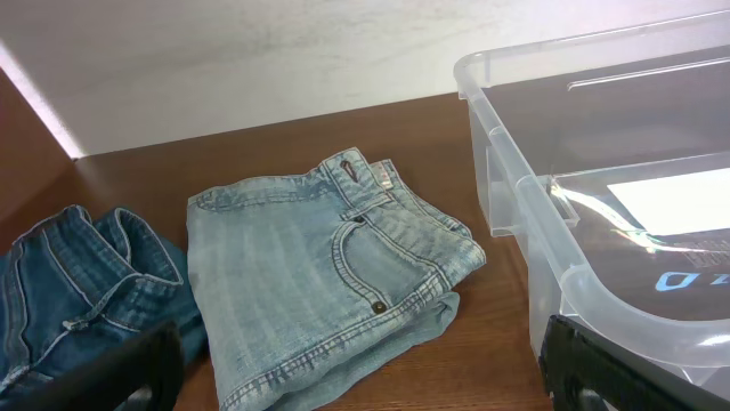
What depth would a depth sensor at the camera report for the surface at (403, 240), in meters? Just the number. 0.307
The surface at (510, 25) — depth, in meters? Just the number. 0.534
Is the surface at (69, 322) or is the surface at (658, 238) the farther one from the camera? surface at (658, 238)
From this vantage point, how far off is the surface at (203, 163), in meters? Just the number. 0.562
I'd like the distance from the camera to the surface at (714, 215). [meters] Just the number. 0.301
